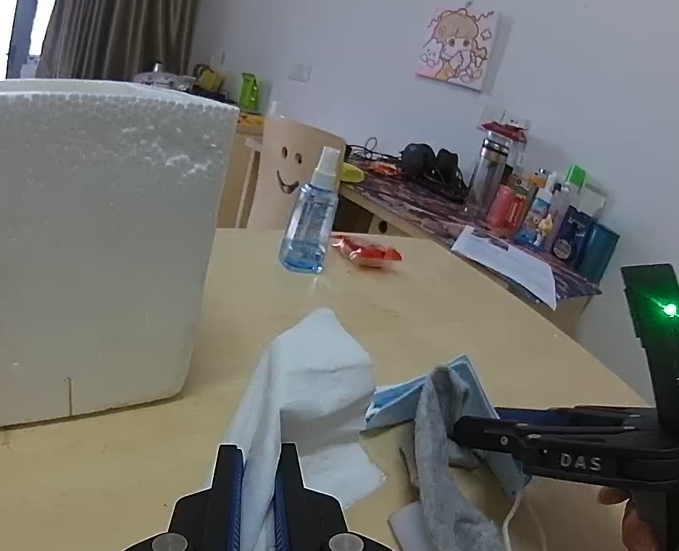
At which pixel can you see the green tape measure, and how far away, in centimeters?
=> This photo doesn't show any green tape measure.
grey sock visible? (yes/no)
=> Yes
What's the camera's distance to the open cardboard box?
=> I don't see the open cardboard box anywhere in the frame.
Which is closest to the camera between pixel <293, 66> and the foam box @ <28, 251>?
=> The foam box @ <28, 251>
